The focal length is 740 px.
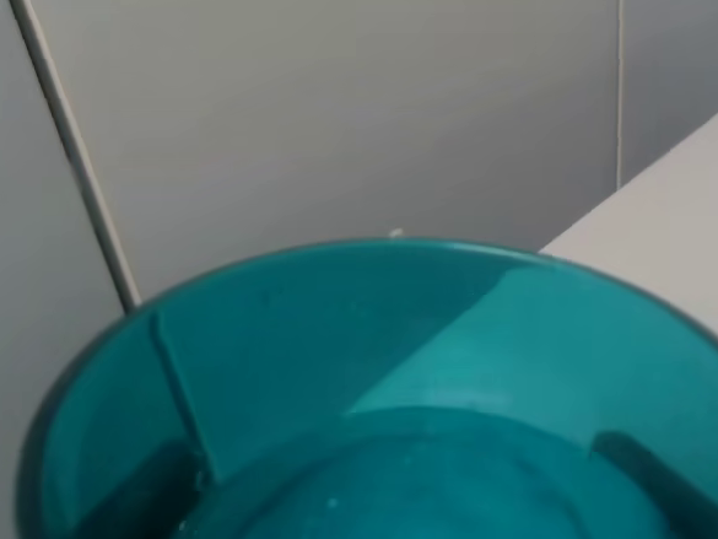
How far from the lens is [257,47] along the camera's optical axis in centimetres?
38.5

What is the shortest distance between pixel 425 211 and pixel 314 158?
0.098m

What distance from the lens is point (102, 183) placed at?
359 mm

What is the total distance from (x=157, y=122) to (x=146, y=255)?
6.8 centimetres

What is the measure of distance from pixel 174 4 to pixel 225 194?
0.322ft

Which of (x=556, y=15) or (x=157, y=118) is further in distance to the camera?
(x=556, y=15)

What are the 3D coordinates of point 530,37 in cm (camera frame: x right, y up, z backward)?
(11.3, 15.2, -49.4)

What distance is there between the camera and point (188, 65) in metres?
0.366

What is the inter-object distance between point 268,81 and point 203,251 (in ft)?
0.317

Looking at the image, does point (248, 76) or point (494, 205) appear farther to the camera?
point (494, 205)

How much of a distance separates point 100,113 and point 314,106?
0.119 meters

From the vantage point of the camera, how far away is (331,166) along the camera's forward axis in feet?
1.434

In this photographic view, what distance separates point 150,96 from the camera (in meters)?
0.359

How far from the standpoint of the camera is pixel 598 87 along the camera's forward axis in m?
0.547

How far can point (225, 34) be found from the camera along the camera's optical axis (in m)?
0.372

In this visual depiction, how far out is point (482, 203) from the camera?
523 mm

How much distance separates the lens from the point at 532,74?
19.92 inches

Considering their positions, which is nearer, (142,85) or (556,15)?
(142,85)

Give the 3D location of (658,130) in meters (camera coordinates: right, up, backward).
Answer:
(0.241, 0.112, -0.608)

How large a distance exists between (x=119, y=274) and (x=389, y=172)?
17.6cm

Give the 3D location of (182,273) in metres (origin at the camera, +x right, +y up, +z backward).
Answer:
(-0.095, -0.002, -0.400)
